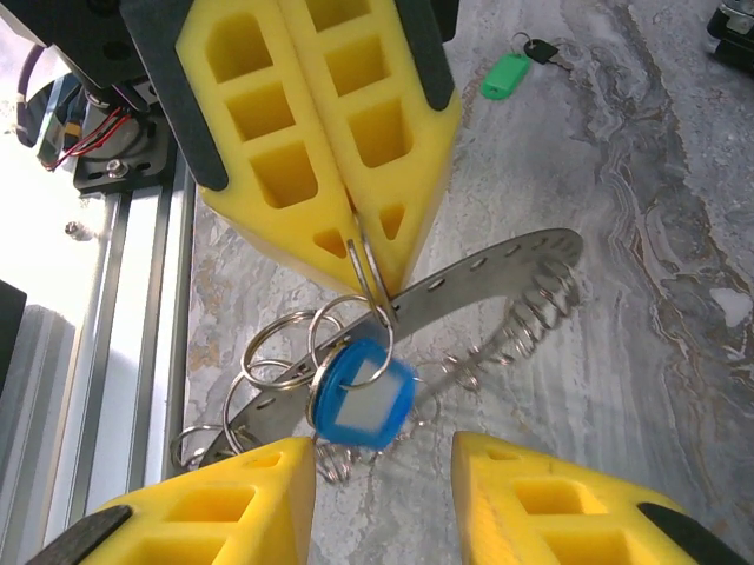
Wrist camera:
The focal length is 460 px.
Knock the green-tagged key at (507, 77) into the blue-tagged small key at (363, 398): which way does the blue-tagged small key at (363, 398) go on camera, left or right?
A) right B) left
B
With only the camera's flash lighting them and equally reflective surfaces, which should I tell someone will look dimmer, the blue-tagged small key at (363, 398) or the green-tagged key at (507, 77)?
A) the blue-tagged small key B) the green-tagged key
B
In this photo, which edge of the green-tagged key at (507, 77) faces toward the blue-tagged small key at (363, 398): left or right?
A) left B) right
A
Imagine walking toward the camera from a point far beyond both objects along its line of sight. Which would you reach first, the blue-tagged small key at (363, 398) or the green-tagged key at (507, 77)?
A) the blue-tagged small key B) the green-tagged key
B
